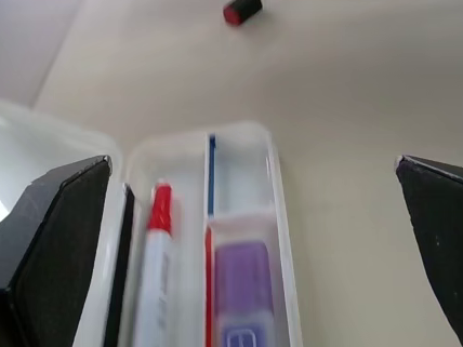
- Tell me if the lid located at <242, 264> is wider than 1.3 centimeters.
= yes
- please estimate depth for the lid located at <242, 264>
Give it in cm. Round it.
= 20
